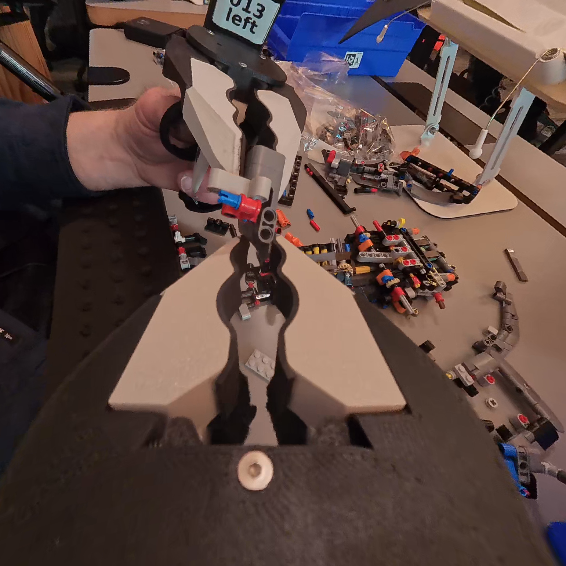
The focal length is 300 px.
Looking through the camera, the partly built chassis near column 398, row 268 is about 0.299 m away.
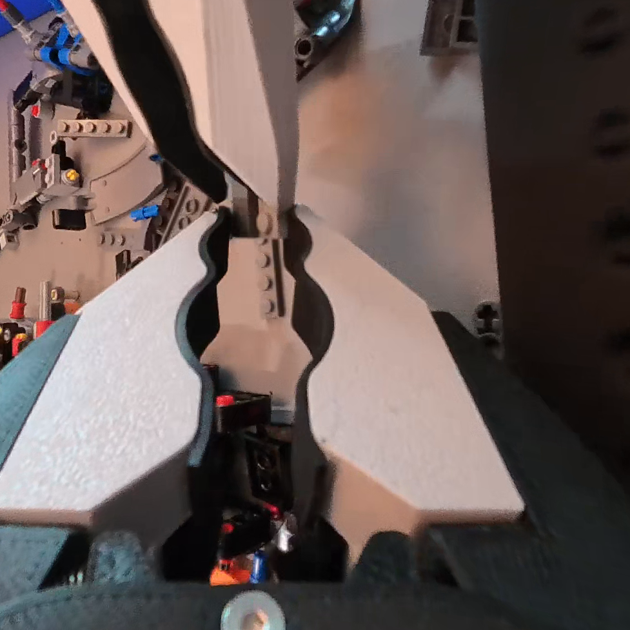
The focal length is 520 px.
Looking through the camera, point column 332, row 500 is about 0.074 m away.
